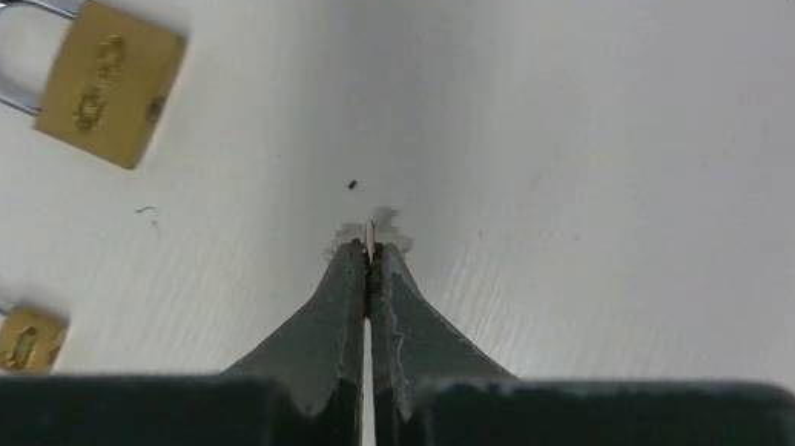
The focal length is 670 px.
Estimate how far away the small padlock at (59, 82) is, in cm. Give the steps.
Physical span ≈ 6.6 cm
Edge pixels: (40, 131), (93, 1)
Apparent span = √((93 - 40)² + (131 - 1)²) = 140 px
Depth = focal length · physical span / apparent span = 670 · 6.6 / 140 = 31.6 cm
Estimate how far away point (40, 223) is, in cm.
32.1
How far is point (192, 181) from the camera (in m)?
0.319
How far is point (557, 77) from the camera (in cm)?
31.4
